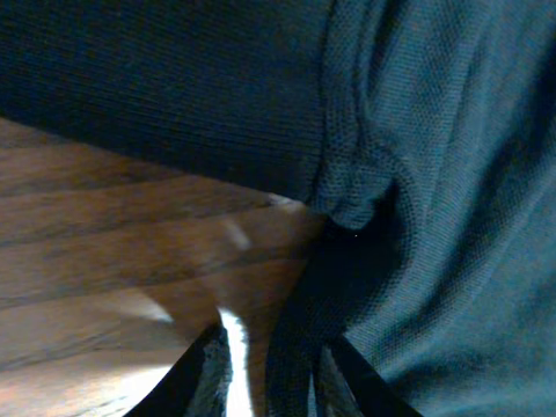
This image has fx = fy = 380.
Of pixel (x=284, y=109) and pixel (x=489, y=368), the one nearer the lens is pixel (x=284, y=109).
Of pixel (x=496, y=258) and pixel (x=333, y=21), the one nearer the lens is pixel (x=333, y=21).
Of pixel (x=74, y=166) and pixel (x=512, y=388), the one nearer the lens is pixel (x=74, y=166).
